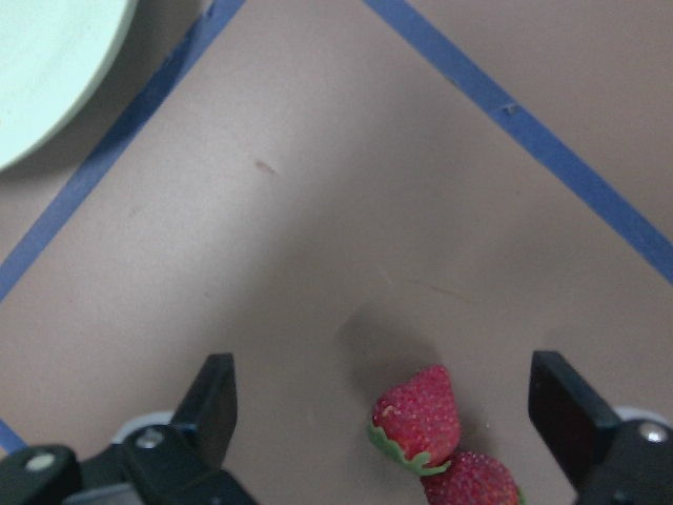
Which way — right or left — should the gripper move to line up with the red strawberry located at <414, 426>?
right
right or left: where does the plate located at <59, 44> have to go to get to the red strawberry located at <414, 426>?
right
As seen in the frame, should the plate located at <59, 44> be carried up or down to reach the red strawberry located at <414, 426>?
down
